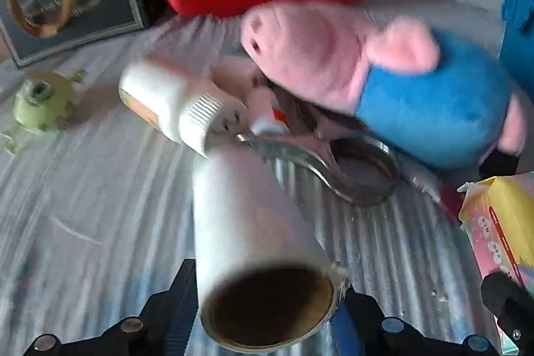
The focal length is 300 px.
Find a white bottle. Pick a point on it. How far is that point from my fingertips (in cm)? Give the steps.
Where the fingertips would meet: pixel (257, 268), depth ~ 13.1 cm
White bottle: pixel (186, 107), depth ~ 18.9 cm
Forward = object depth - fingertip depth = 18.9 - 13.1 = 5.8 cm
Right of the fingertips ~ -4.6 cm
Down from the fingertips ~ -8.9 cm
Straight-line distance = sqrt(forward**2 + right**2 + down**2) = sqrt(5.8**2 + (-4.6)**2 + (-8.9)**2) = 11.6 cm
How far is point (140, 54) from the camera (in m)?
0.333
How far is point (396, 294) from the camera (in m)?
0.148
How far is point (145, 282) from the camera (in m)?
0.164
